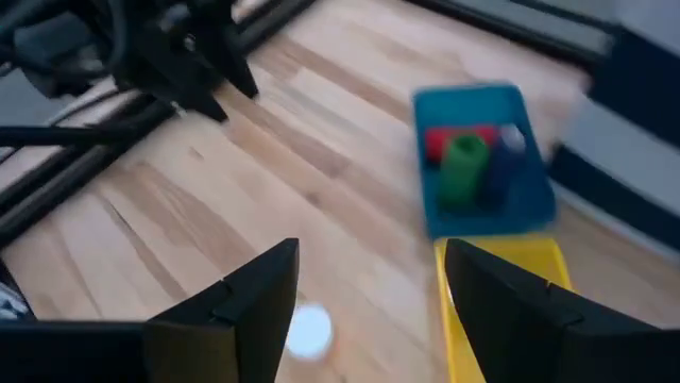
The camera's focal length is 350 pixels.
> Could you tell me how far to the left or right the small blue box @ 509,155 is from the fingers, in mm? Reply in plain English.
For the fingers to line up with the small blue box @ 509,155, the hand should shift 149 mm right.
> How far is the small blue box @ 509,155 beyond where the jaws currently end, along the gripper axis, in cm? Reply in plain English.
In the gripper's forward direction, the gap from the tips to the small blue box @ 509,155 measures 22.2 cm.
